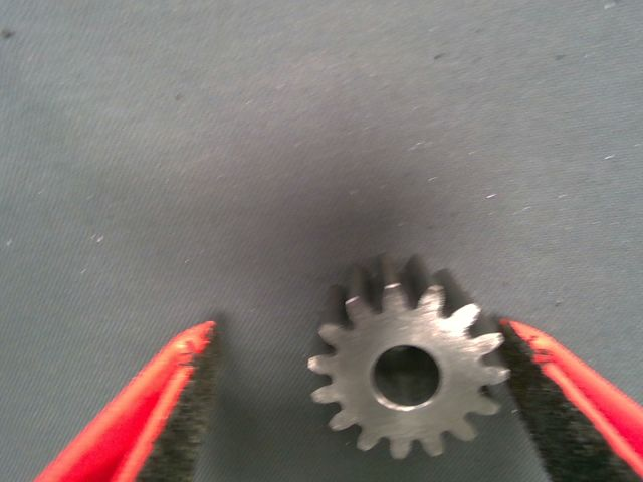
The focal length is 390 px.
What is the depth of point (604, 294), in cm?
9.8
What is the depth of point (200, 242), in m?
0.103
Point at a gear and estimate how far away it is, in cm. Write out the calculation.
Pixel: (396, 328)
Edge pixels: (321, 326), (487, 414)
Span in the image = sqrt((487 - 321)^2 + (414 - 326)^2) = 188 px
True span: about 4.0 cm
Depth = focal length * true span / span in the image = 390 * 4.0 / 188 = 8.3 cm
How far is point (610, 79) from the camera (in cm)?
8.7
